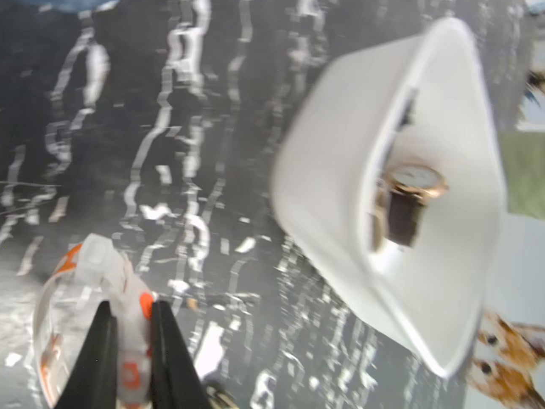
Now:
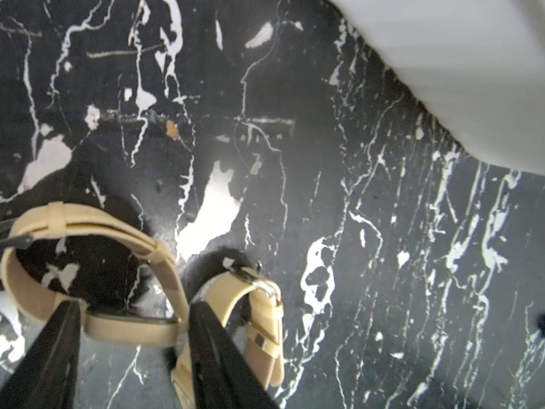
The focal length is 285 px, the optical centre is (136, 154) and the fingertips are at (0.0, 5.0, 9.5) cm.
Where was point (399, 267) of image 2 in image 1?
[312, 389]
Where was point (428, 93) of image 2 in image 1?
[325, 274]
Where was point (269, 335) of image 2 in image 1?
out of view
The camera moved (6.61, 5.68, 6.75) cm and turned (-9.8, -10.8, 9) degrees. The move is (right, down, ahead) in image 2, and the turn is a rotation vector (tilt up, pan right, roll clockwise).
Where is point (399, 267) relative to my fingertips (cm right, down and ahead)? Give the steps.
In image 1: (312, 389)
Lens distortion: small, but non-square pixels can throw off triangulation
Depth ≈ 17.5 cm
Right of the camera ≈ 16.3 cm
Down from the camera ≈ 6.5 cm
Offset = (right, down, depth) - fingertips = (16.3, 6.5, 17.5) - (0.0, 5.0, 9.5) = (16.3, 1.5, 8.0) cm
If I closed now, would that point be between the fingertips? no
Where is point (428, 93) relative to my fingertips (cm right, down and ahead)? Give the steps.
In image 1: (325, 274)
Lens distortion: small, but non-square pixels can throw off triangulation
Depth ≈ 13.6 cm
Right of the camera ≈ 14.0 cm
Down from the camera ≈ -2.7 cm
Offset = (right, down, depth) - fingertips = (14.0, -2.7, 13.6) - (0.0, 5.0, 9.5) = (14.0, -7.7, 4.1) cm
If I closed now, would that point be between the fingertips? no
